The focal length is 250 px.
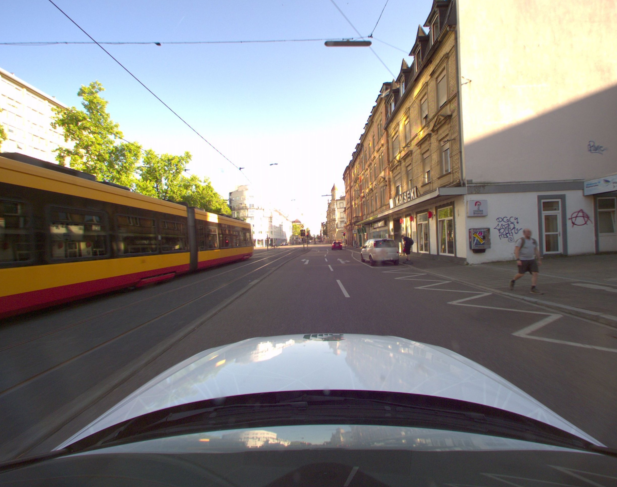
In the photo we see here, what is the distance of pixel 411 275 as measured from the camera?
1030cm

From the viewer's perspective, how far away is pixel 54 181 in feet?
19.1

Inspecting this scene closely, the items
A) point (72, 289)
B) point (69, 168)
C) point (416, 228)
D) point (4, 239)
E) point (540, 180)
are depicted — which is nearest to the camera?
point (4, 239)

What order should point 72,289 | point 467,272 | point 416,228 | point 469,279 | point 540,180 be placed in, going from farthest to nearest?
1. point 416,228
2. point 540,180
3. point 467,272
4. point 469,279
5. point 72,289

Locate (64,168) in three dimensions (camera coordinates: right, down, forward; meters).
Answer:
(-6.13, -1.87, 6.52)

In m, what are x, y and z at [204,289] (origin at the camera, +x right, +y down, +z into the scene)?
(-3.27, 1.45, 8.01)

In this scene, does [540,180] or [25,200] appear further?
[540,180]

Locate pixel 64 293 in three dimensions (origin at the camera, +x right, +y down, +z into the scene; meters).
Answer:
(-5.57, 1.13, 5.96)

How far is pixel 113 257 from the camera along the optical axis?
728 centimetres

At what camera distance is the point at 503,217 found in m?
12.1

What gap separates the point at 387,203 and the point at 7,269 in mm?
24758

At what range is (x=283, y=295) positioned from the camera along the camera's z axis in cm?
688

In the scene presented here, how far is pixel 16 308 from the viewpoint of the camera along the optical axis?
5.19 meters

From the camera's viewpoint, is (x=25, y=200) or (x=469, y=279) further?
(x=469, y=279)

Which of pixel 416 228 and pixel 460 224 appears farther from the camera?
pixel 416 228

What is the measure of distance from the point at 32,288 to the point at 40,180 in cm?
225

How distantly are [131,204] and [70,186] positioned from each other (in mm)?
1931

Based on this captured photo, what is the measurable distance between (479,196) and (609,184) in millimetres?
5478

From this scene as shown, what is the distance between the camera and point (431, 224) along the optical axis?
15.8 m

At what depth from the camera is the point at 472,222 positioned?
12.1 metres

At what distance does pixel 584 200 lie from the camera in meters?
11.9

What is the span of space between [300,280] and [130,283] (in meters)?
5.52

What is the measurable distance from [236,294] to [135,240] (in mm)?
4434
